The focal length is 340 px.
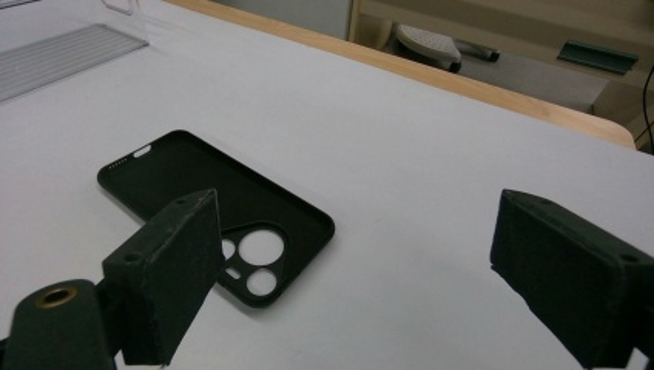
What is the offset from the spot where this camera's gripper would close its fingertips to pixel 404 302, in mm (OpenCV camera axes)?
(39, 65, 89)

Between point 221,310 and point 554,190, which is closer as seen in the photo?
point 221,310

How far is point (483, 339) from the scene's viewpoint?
18.9 centimetres

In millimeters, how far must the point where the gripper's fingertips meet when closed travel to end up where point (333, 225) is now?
116

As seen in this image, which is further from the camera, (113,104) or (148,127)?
(113,104)

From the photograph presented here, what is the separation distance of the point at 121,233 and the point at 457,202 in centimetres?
24.3

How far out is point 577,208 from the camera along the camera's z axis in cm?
27.0

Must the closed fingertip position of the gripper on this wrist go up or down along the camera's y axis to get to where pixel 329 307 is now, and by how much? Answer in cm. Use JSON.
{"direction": "down", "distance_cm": 6.5}

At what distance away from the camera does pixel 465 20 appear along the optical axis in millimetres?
1283

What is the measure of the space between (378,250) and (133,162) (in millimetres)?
200

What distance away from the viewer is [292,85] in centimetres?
37.1

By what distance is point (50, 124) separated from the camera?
0.959ft

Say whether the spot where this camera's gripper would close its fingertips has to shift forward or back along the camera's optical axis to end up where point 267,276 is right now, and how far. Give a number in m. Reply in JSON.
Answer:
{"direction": "forward", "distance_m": 0.094}

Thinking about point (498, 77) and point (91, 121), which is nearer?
point (91, 121)

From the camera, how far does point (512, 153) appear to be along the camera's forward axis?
31.6cm

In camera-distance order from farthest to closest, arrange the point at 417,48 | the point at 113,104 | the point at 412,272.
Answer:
the point at 417,48
the point at 113,104
the point at 412,272

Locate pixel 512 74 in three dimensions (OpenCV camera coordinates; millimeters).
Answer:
(1036, -610, 1848)

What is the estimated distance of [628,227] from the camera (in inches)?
10.23

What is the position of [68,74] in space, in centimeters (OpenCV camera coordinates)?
(-26.9, -11.5, 34.7)

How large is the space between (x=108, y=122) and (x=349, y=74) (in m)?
0.255

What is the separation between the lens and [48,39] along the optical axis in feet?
1.281

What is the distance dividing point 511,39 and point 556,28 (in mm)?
140

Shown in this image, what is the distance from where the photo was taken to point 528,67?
1939 mm

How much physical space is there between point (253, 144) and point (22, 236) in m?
0.168

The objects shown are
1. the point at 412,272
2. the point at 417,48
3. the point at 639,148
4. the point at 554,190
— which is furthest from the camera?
the point at 417,48

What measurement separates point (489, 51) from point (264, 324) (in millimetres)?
2206

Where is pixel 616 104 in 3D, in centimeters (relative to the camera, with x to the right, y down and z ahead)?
(125.3, -34.9, 143.8)
